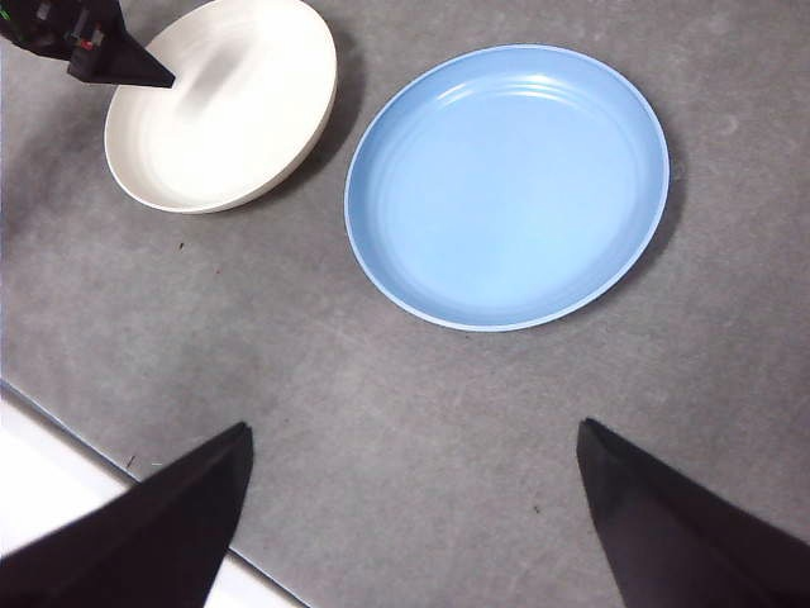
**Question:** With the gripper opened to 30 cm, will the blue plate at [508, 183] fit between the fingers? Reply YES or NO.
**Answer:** YES.

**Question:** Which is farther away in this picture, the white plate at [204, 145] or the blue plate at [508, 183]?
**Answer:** The white plate.

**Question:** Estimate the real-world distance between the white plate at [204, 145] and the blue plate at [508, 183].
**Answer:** ~24.6 cm

